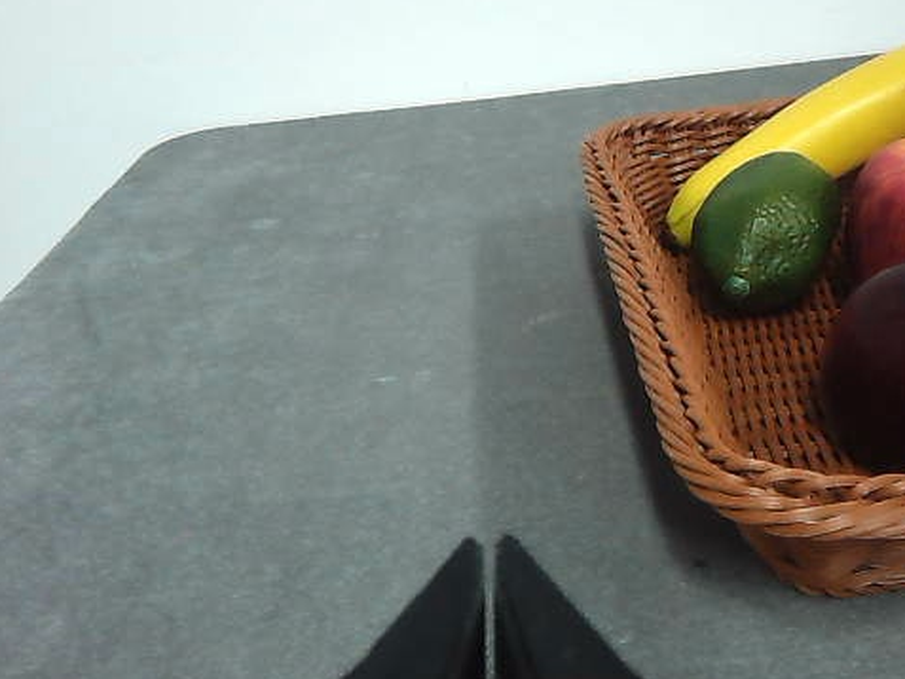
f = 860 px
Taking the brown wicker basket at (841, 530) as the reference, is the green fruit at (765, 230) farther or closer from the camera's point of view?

farther

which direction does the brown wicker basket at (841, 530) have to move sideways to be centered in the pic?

left

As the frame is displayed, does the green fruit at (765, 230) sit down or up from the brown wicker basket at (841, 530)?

up

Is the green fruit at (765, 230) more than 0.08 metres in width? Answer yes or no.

no

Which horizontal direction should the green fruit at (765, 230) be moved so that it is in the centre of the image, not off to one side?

left

